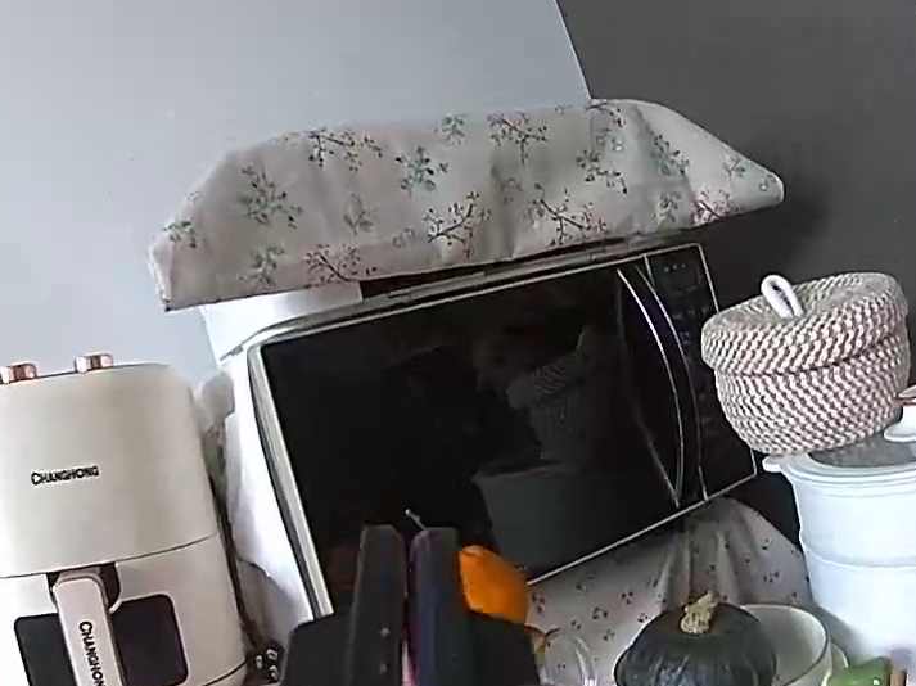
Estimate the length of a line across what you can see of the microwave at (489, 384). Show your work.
Actual size ≈ 25.6 cm
Edges: (464, 274), (535, 577)
Size in pixels = √((535 - 464)² + (577 - 274)²) = 311 px
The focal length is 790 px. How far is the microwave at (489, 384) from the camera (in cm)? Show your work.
Depth = focal length · actual size / size in pixels = 790 · 25.6 / 311 = 65.0 cm
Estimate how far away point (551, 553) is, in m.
0.642
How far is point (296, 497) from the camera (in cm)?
55.8
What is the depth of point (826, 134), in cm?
74.7
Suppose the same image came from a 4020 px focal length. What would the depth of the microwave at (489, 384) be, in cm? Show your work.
Depth = focal length · actual size / size in pixels = 4020 · 25.6 / 311 = 330.9 cm
